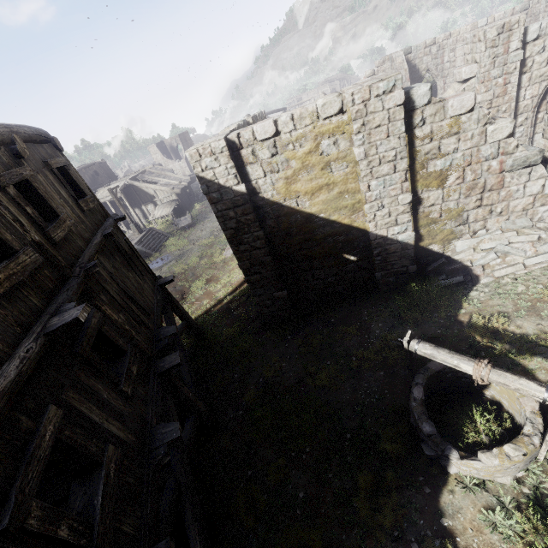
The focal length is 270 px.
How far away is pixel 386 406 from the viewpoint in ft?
22.3

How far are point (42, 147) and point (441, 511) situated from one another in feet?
38.8

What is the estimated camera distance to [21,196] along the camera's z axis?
5277 millimetres

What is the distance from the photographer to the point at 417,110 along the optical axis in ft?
23.6

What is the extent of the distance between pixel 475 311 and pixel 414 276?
93.8 inches

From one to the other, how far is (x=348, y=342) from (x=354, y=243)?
3406mm

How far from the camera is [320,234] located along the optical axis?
9453mm

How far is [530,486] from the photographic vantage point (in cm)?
438

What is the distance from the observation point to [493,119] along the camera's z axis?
7.60 meters

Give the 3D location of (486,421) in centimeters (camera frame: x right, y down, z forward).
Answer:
(408, 283, 526)

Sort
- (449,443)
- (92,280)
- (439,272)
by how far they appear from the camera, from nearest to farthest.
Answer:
(449,443) < (92,280) < (439,272)

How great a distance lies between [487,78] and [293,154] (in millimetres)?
8748

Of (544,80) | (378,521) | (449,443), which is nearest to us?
(378,521)

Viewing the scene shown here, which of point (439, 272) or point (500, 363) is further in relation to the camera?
point (439, 272)

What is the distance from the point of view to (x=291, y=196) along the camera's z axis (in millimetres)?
8750

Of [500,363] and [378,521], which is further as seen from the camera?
[500,363]

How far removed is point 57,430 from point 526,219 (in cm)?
1229

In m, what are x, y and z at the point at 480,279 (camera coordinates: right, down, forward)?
(6.23, 0.17, 8.26)

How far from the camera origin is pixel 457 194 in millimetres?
8336

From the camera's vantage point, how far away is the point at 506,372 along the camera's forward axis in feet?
13.7

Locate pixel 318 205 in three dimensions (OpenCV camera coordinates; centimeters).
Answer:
(142, -220, 884)

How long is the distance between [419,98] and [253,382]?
9862mm

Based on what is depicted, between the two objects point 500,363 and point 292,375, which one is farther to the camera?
point 292,375
